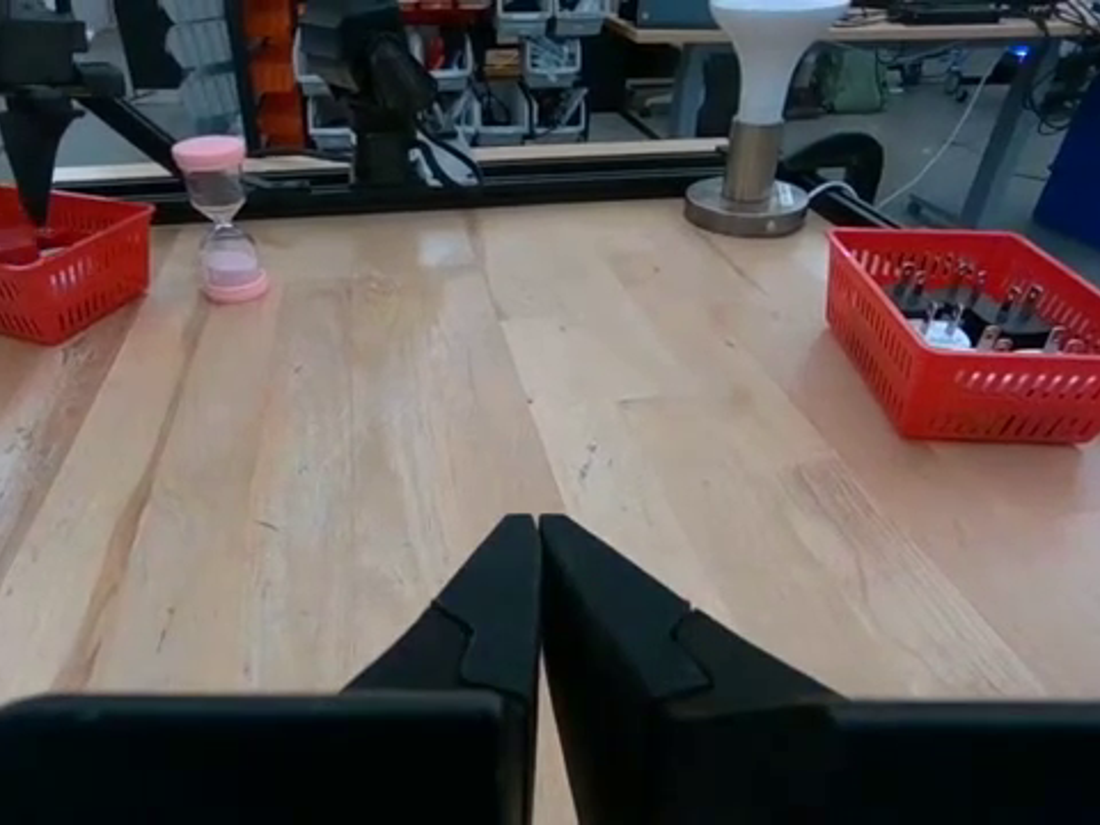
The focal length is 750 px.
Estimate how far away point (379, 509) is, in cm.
33.1
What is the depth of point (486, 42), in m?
2.098
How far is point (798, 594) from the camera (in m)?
0.288
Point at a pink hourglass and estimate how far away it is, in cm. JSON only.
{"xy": [207, 156], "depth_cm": 45.2}
